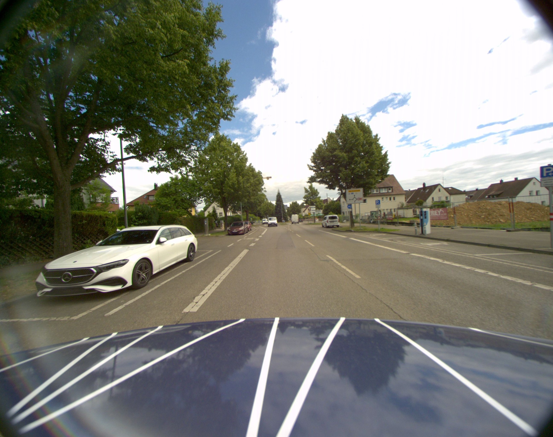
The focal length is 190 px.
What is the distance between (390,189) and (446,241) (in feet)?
157

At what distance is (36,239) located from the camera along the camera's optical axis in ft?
26.8

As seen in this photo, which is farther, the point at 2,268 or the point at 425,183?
the point at 425,183

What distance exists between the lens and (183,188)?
70.0 feet

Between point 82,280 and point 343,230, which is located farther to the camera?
point 343,230

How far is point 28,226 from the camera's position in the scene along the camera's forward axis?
781 centimetres

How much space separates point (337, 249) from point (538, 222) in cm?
2518

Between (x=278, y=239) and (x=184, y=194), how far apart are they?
12.3 metres

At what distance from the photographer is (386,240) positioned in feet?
39.8

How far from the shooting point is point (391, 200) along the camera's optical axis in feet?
171

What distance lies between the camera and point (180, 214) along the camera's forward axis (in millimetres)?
20230

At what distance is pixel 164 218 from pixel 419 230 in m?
23.0

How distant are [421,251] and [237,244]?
33.9ft

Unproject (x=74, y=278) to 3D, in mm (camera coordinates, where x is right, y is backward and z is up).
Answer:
(-3973, -3797, -1124)

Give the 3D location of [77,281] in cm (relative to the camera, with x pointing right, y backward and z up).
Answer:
(-398, -387, -120)

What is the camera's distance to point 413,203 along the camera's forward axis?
179ft

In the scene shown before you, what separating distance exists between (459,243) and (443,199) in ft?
187

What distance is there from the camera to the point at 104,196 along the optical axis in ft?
76.6

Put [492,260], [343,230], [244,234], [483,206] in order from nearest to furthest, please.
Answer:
[492,260]
[343,230]
[244,234]
[483,206]

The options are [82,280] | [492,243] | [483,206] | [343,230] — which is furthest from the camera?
[483,206]

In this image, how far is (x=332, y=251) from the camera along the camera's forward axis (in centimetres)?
923

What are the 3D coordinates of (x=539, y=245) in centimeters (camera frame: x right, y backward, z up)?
(1033, -766, -99)
